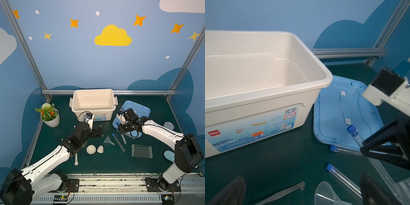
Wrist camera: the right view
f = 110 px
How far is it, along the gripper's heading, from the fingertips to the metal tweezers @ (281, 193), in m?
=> 0.088 metres.
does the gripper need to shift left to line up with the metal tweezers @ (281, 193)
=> Yes.
